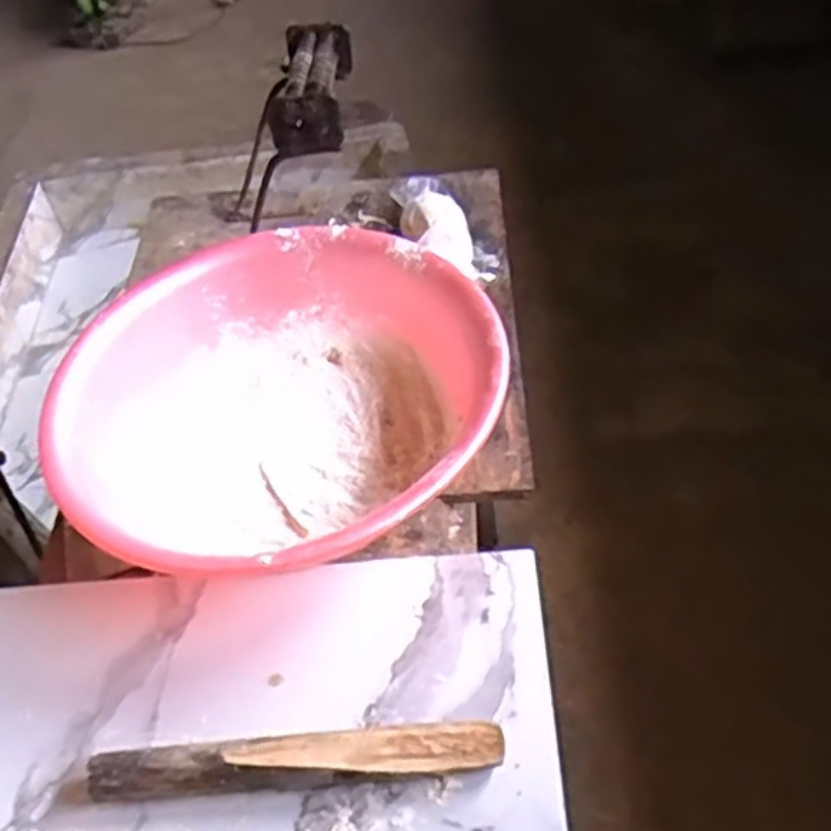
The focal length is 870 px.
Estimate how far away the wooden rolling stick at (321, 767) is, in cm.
64.6
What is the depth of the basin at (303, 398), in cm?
82.5
